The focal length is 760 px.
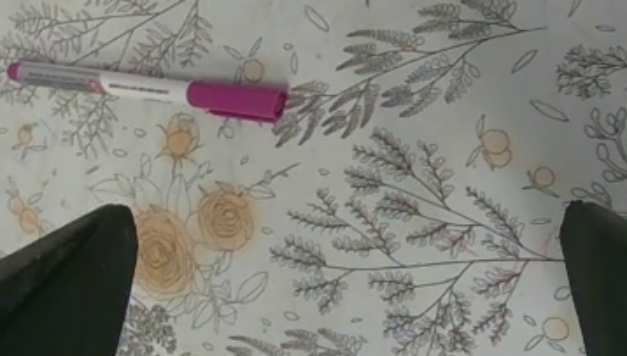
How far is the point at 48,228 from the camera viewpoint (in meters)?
0.371

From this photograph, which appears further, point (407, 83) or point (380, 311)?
point (380, 311)

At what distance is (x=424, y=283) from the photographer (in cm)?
28.7

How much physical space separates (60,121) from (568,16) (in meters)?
0.230

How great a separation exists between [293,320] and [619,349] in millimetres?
210

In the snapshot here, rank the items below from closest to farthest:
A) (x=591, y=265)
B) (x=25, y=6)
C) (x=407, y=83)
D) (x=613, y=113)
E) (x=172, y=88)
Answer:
(x=591, y=265)
(x=613, y=113)
(x=407, y=83)
(x=172, y=88)
(x=25, y=6)

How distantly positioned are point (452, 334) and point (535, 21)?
11.9cm

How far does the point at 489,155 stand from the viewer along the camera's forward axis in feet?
0.865

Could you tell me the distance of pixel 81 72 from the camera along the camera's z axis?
0.338 m

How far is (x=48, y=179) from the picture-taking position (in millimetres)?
364

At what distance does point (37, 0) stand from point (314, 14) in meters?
0.139

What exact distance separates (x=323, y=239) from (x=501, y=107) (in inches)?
3.53

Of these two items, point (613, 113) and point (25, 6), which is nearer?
point (613, 113)

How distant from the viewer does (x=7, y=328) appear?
9.8 cm

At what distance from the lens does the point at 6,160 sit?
374 mm

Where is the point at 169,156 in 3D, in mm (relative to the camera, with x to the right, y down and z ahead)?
(-61, -9, 328)

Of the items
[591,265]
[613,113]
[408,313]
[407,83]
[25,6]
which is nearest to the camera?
[591,265]

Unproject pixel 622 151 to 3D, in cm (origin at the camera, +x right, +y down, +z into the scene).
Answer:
(10.1, -0.9, 24.3)

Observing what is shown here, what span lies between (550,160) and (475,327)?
0.070 m

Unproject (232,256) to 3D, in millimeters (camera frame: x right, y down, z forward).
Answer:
(-34, 33, 325)

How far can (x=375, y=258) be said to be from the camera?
0.965 feet

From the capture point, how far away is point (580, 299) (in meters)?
0.141

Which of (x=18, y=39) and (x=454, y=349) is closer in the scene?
(x=454, y=349)
